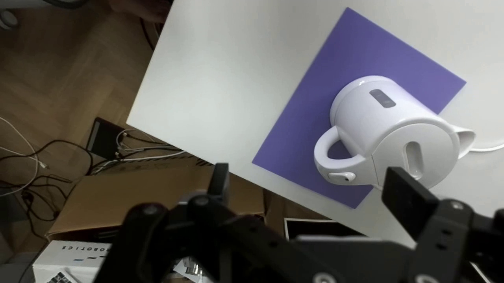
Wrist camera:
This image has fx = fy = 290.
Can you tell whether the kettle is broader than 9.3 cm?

yes

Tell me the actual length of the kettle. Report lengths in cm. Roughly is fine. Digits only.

21

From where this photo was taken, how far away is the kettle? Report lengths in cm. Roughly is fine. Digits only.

36

